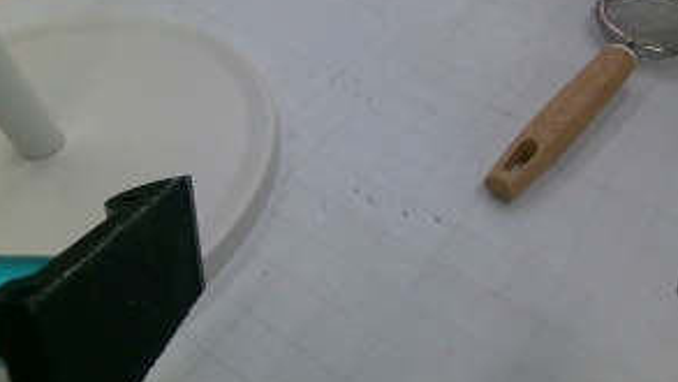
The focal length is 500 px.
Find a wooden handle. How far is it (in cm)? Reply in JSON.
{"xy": [570, 112], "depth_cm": 24.1}
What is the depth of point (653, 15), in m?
0.335
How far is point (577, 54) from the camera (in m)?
0.303
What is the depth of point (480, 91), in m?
0.277
